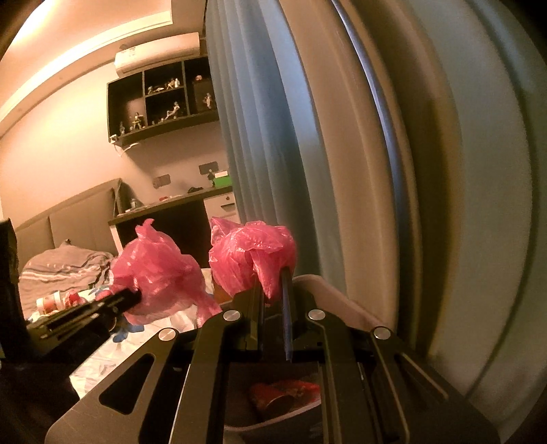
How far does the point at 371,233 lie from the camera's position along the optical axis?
12.44 inches

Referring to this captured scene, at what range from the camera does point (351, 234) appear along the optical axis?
0.378m

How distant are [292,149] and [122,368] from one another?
1.998 ft

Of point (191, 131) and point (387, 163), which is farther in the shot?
point (191, 131)

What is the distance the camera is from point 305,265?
685 millimetres

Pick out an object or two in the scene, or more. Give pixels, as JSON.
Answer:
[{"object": "bin", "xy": [308, 410]}]

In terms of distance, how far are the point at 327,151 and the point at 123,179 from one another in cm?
190.5

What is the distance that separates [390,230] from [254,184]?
62.8 cm

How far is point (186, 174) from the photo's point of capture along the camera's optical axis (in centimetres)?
177.3

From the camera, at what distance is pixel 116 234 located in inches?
45.87

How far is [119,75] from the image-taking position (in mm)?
1222

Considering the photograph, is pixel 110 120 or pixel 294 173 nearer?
pixel 294 173

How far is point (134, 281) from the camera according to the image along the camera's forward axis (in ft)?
0.530

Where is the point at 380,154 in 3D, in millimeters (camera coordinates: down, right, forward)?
(-84, 132, 224)

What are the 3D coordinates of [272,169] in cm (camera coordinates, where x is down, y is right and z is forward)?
(-15.8, 0.0, 59.8)

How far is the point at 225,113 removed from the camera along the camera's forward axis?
1.066 m

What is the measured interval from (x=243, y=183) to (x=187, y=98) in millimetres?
1082

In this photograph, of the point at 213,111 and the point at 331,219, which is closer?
the point at 331,219
